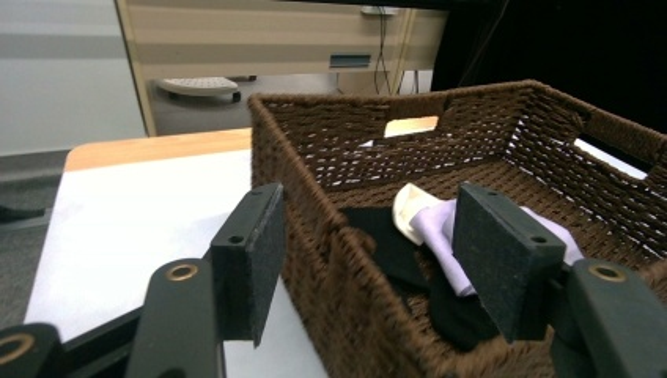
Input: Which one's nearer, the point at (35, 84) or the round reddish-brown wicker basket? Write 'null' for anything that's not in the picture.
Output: null
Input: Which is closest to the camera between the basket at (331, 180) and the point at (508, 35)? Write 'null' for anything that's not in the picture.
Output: the basket at (331, 180)
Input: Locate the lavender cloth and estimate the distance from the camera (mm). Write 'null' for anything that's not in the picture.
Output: (441, 229), 311 millimetres
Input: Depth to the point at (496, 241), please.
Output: ~82 millimetres
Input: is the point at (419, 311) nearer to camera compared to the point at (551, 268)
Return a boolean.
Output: false
